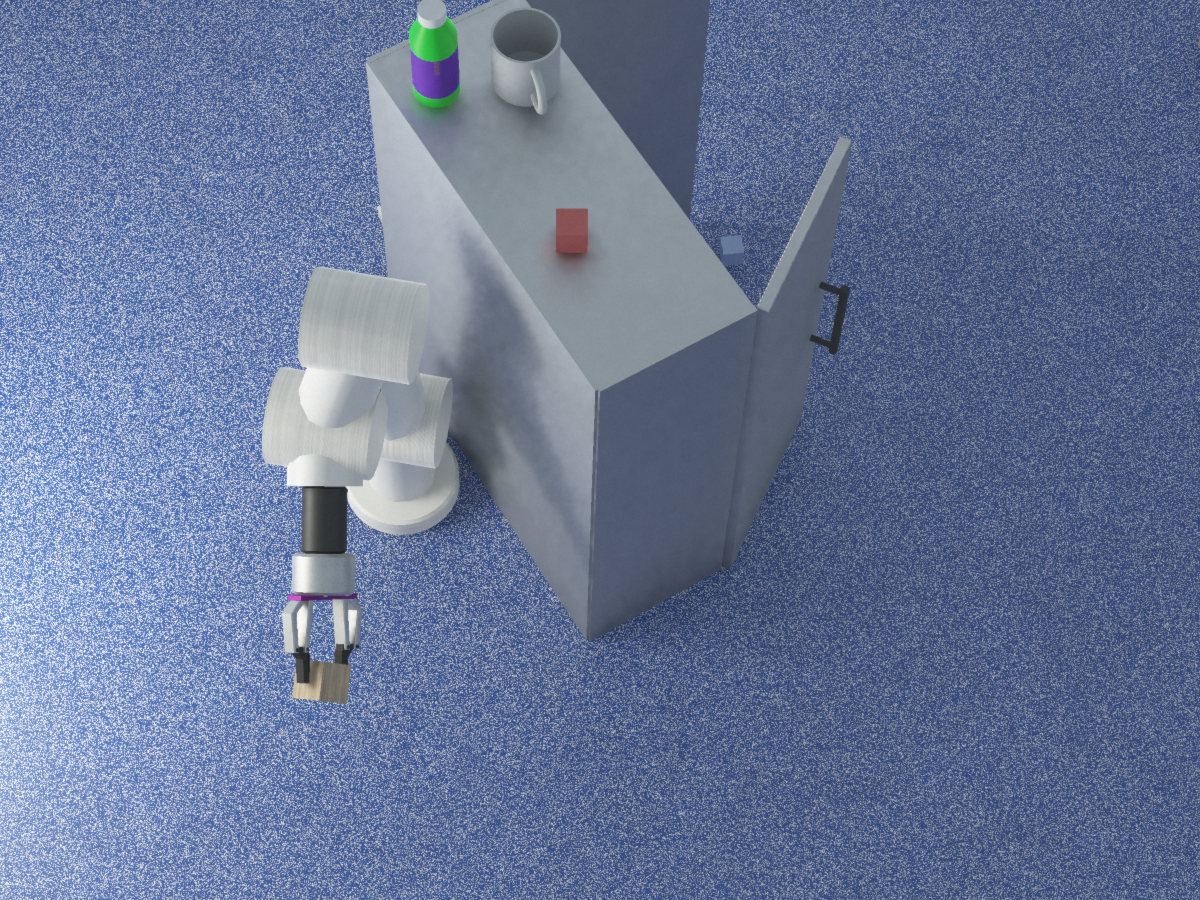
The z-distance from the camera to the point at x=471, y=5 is 3.51 meters.
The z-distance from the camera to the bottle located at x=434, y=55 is 2.58 meters.
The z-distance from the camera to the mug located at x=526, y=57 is 2.69 meters.
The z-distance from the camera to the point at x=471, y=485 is 3.14 meters.
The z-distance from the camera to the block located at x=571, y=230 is 2.55 meters.
